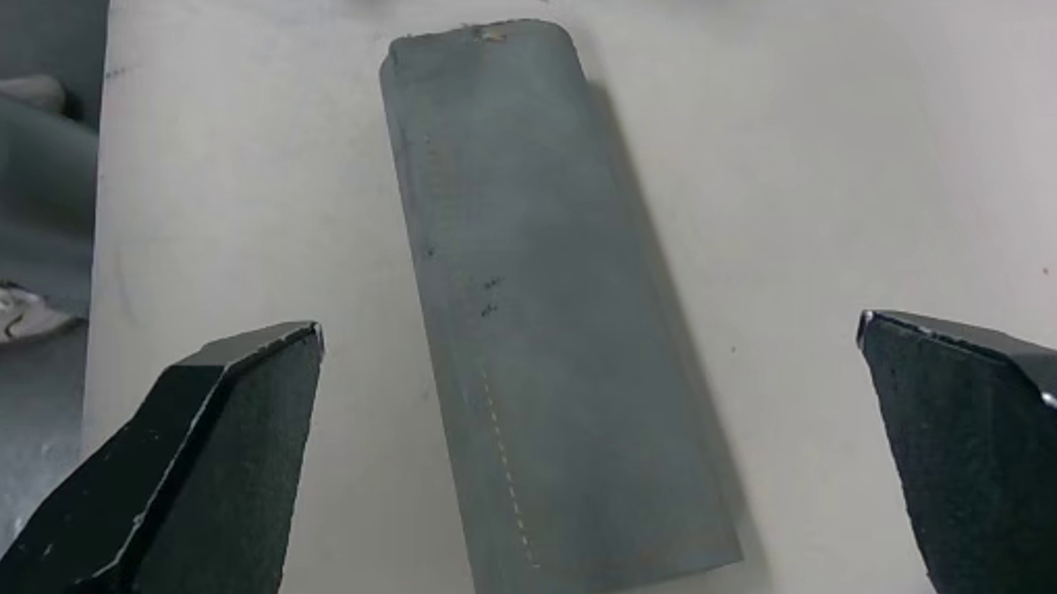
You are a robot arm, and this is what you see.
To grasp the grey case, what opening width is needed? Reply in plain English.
The grey case: about 2.4 in.
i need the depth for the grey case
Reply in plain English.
Looks like 7.5 in.
